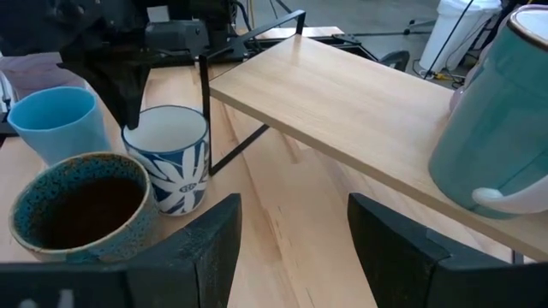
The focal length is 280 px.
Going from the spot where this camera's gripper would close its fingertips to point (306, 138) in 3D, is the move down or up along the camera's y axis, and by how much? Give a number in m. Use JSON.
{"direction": "up", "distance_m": 0.035}

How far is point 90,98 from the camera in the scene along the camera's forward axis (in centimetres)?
35.1

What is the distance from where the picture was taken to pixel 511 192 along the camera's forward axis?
0.178m

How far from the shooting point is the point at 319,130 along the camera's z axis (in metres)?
0.263

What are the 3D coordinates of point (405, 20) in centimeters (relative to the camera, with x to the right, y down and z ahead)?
(172.2, -174.7, 356.9)

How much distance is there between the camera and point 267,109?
0.277m

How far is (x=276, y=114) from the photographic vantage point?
27.4 cm

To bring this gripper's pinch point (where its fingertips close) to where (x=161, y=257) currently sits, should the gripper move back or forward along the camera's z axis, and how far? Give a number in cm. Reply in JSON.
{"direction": "back", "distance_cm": 5.0}

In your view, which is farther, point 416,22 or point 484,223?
point 416,22

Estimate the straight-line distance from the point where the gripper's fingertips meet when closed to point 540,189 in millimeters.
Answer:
129

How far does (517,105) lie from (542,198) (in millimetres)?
52

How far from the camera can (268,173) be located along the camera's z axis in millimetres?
412

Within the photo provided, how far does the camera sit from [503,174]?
17.7 centimetres

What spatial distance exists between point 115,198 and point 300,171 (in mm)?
245

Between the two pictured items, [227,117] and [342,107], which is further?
[227,117]

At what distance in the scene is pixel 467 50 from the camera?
2.608 m

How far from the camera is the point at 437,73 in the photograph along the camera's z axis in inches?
103.02

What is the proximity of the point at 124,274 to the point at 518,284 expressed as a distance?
0.056 meters

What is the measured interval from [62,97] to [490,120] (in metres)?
0.450

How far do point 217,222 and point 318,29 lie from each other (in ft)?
2.760

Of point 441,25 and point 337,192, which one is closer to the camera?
point 337,192

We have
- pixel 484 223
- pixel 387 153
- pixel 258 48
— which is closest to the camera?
pixel 484 223

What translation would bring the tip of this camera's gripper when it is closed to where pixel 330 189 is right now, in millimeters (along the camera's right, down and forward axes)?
(74, 30, 294)

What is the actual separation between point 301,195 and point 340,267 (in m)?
0.108

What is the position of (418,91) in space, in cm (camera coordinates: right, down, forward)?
(17.6, -7.7, 33.4)

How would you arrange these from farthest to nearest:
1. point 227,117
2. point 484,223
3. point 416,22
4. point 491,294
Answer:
point 416,22 → point 227,117 → point 484,223 → point 491,294

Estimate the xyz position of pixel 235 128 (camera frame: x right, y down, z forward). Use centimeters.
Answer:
(-6.2, -4.7, 47.7)
